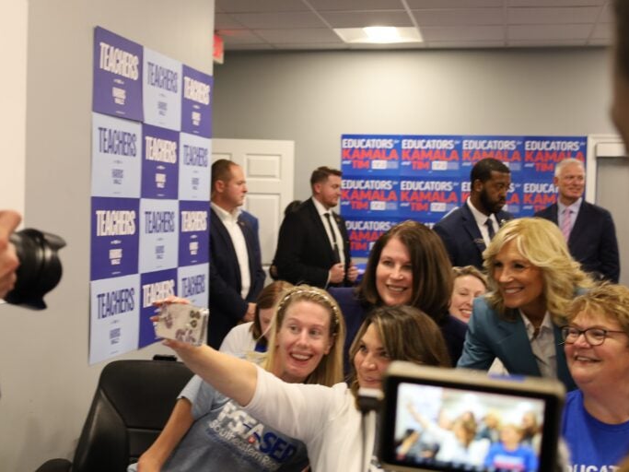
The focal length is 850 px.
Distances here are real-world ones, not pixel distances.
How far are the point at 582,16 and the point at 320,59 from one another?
8.37 feet

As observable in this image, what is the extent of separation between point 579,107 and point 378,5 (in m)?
2.48

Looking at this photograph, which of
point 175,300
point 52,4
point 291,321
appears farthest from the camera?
point 52,4

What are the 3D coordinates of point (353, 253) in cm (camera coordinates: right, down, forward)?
(37, 16, 800)

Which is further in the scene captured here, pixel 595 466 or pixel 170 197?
pixel 170 197

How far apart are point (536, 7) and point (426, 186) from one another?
2.15 metres

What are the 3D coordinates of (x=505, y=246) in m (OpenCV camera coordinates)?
(0.59, 0.03, 2.62)

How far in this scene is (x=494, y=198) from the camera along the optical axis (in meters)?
4.82

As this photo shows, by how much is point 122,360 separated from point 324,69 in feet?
18.0

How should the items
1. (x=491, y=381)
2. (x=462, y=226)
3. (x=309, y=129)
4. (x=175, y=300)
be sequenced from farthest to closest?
(x=309, y=129)
(x=462, y=226)
(x=175, y=300)
(x=491, y=381)

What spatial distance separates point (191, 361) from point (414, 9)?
16.1 feet

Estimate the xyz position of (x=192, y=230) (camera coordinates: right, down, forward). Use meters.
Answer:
(-0.60, -0.03, 4.22)

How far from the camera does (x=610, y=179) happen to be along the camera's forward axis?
757 cm

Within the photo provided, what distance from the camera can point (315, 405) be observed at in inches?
80.0

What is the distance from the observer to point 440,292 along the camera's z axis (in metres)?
2.82

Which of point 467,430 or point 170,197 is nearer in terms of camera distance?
point 467,430

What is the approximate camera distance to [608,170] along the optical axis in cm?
757

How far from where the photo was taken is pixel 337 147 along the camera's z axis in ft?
26.3

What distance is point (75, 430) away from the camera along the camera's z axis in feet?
10.9

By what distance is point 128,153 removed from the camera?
3494mm

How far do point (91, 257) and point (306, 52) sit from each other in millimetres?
5136

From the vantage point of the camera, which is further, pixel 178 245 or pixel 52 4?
pixel 178 245

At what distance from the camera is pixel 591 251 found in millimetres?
5293
